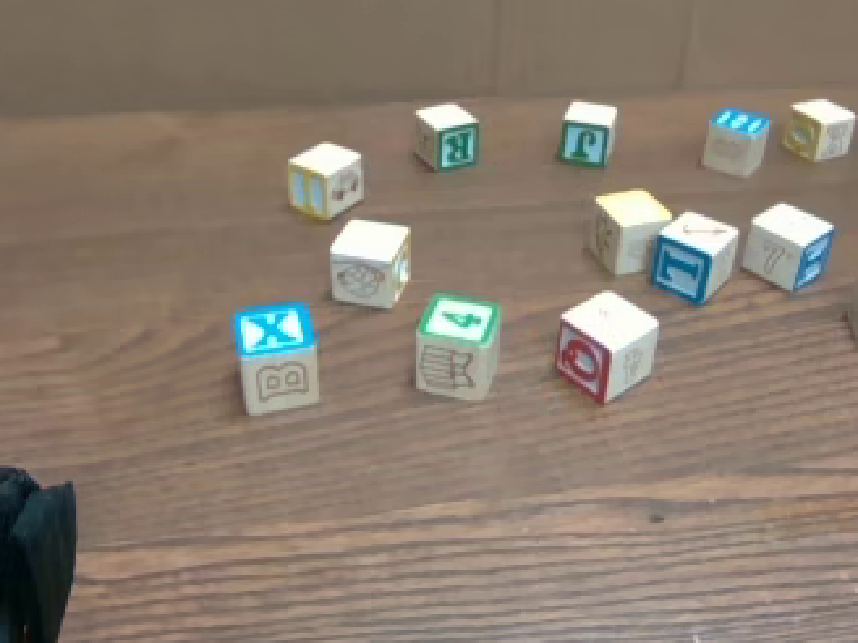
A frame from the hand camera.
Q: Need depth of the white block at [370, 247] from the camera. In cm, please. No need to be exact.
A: I'd estimate 40 centimetres.
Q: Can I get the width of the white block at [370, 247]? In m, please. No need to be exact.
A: Around 0.04 metres, I'd say.
